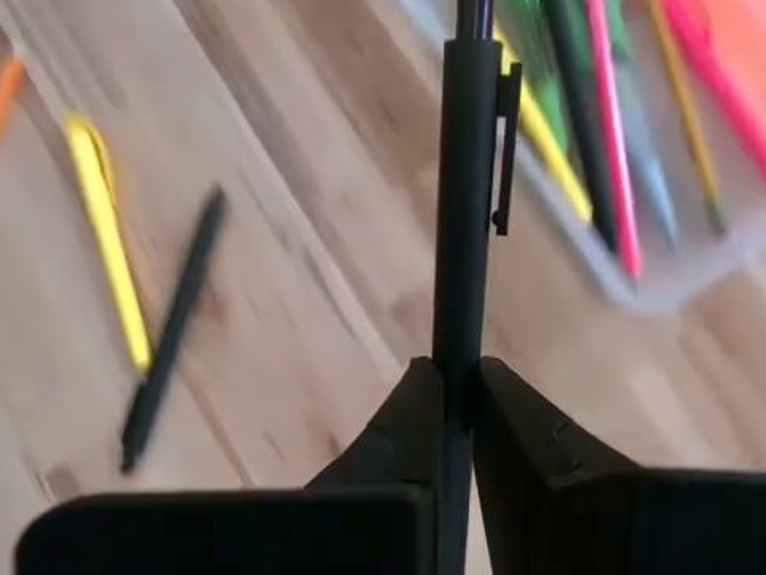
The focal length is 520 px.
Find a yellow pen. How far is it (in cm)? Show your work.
Position in the image: (82, 134)
Edge pixels: (78, 115), (147, 366)
Apparent size = √((147 − 78)² + (366 − 115)²) = 260 px
Real size ≈ 13.6 cm
Distance = focal length × real size / apparent size = 520 × 13.6 / 260 = 27.2 cm
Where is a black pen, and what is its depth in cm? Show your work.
Position in the image: (149, 392)
Edge pixels: (122, 472), (221, 189)
Apparent size = √((221 − 122)² + (472 − 189)²) = 300 px
Real size ≈ 14.5 cm
Distance = focal length × real size / apparent size = 520 × 14.5 / 300 = 25.1 cm
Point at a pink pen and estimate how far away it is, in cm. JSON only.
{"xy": [749, 128], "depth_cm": 24.3}
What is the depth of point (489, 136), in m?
0.09
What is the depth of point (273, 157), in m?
0.27
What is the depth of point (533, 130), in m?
0.24
